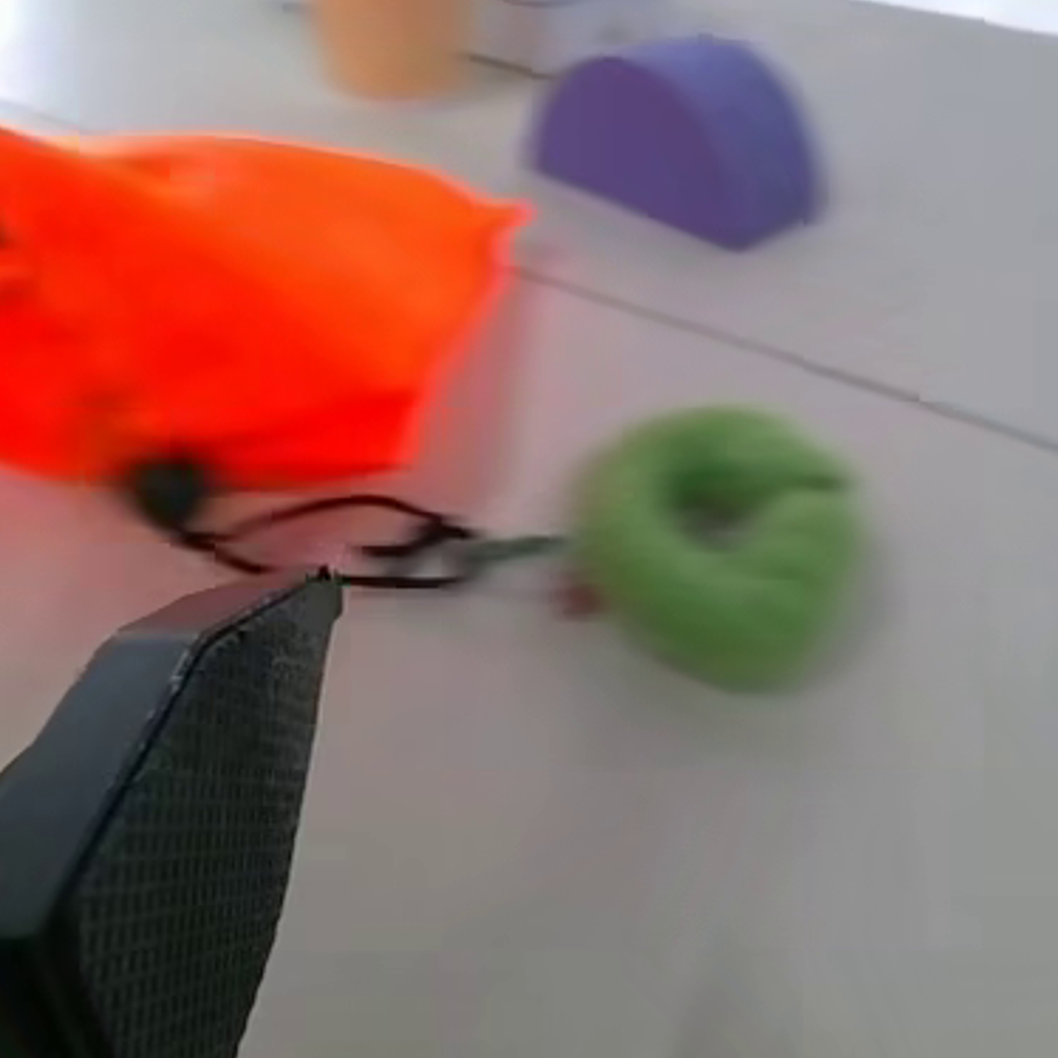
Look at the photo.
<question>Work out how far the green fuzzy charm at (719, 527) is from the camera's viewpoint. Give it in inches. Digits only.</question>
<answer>9.3</answer>
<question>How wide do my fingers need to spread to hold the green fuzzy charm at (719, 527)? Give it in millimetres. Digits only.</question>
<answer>58</answer>
